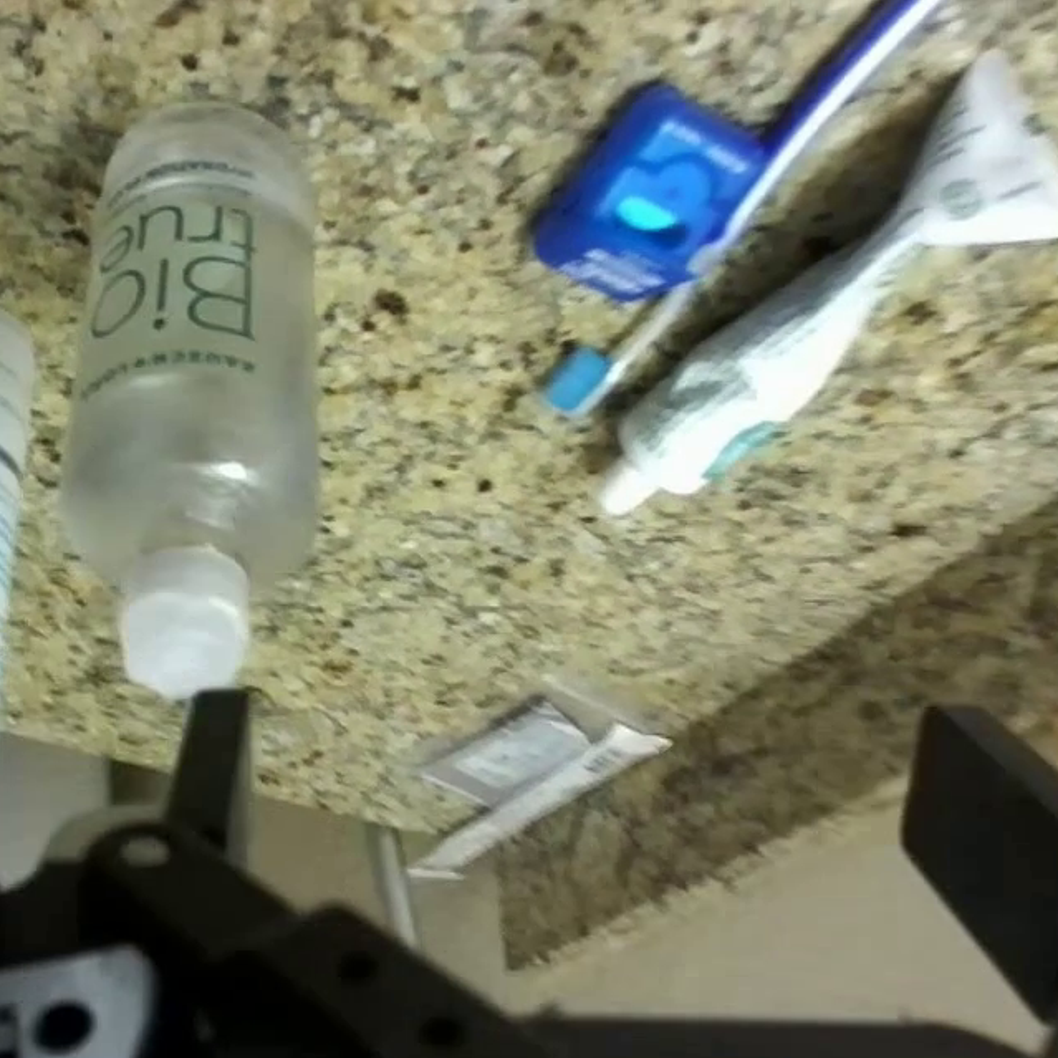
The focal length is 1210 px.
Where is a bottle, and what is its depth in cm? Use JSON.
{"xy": [196, 378], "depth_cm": 27.1}
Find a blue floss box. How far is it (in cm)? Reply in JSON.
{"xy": [653, 194], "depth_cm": 33.8}
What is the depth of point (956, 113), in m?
0.328
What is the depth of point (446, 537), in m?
0.487
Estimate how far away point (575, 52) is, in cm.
32.2
